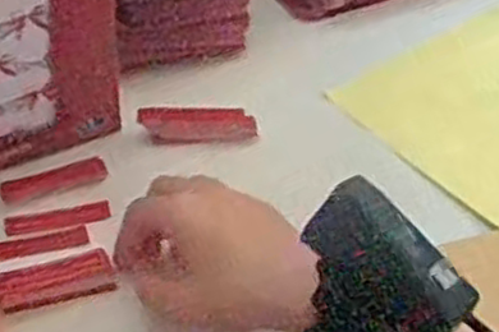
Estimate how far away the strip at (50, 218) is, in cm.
51.4
